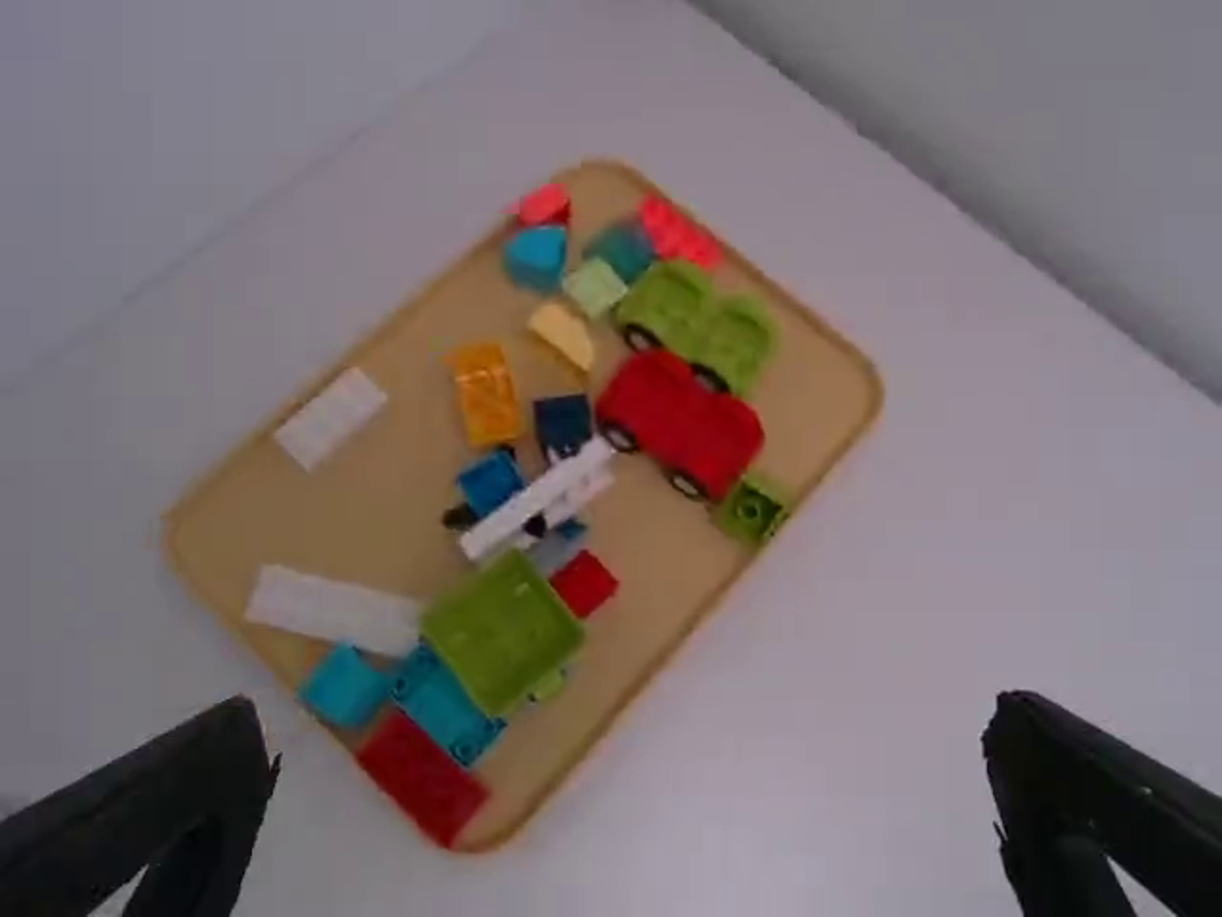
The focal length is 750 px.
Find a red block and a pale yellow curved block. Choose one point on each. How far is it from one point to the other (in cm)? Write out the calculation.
Red block: pixel (422, 774), depth: about 37.3 cm
Pale yellow curved block: pixel (564, 335), depth: about 44.5 cm
Offset across the image: about 24.2 cm
Depth offset = 44.5 - 37.3 = 7.2 cm
Straight-line distance = sqrt(offset across the image^2 + depth offset^2) = sqrt(24.2^2 + 7.2^2) = 25.2 cm
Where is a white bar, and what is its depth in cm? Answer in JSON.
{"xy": [539, 497], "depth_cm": 40.2}
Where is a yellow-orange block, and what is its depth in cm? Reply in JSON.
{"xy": [487, 396], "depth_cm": 43.7}
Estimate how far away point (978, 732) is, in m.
0.421
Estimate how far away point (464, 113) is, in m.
0.533
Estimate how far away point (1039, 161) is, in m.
0.495
